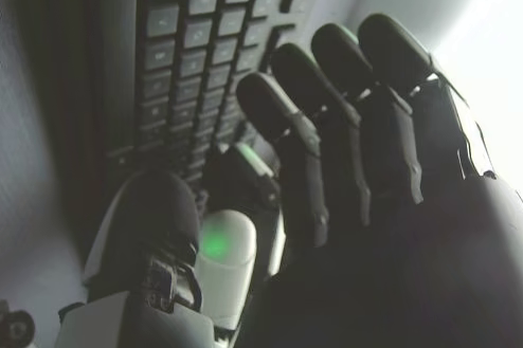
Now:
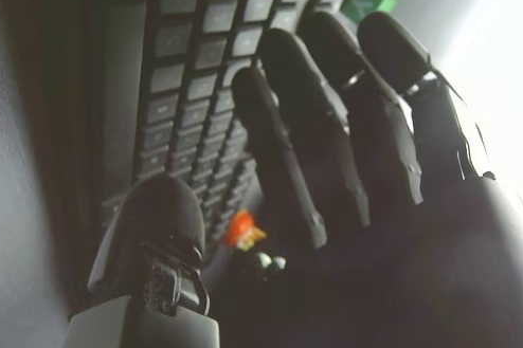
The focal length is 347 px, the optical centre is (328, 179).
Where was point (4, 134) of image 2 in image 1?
[10, 77]
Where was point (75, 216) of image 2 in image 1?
[82, 167]
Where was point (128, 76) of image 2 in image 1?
[124, 18]
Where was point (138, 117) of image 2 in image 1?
[136, 64]
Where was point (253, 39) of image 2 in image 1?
out of view
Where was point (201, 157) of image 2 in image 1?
[202, 112]
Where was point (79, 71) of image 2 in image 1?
[78, 10]
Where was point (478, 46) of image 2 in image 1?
[480, 6]
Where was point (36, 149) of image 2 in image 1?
[41, 95]
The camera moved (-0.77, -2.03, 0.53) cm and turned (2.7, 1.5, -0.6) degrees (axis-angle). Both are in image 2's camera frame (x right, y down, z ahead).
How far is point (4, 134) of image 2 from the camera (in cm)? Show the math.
Same point in image 1: (10, 77)
Lens distortion: small
With the camera's turn undone = (10, 77) rotated by (-2.7, -1.5, 0.6) degrees = (-2, 89)
Disparity in y = 89 - 134 = -45 px
Pixels from centre = 89 - 179 = -90 px
Depth = (focal length * move down - pixels from centre * move ahead) / disparity = (347 * (-2.03) - (-90) * 0.53) / (-45) = (-704.41 - (-47.7)) / (-45) = -656.71 / (-45) = 14.6 cm
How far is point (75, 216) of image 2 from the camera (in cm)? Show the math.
Same point in image 1: (82, 167)
Lens distortion: small
With the camera's turn undone = (82, 167) rotated by (-2.7, -1.5, 0.6) degrees = (68, 181)
Disparity in y = 181 - 216 = -35 px
Pixels from centre = 181 - 179 = 2 px
Depth = (focal length * move down - pixels from centre * move ahead) / disparity = (347 * (-2.03) - 2 * 0.53) / (-35) = (-704.41 - 1.06) / (-35) = -705.47 / (-35) = 20.2 cm
